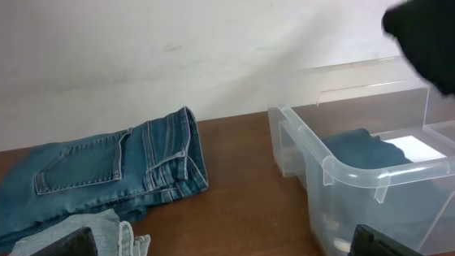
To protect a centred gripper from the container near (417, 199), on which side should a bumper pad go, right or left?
right
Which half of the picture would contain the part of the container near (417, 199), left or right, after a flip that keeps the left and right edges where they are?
right
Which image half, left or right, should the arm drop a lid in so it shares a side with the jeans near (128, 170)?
left
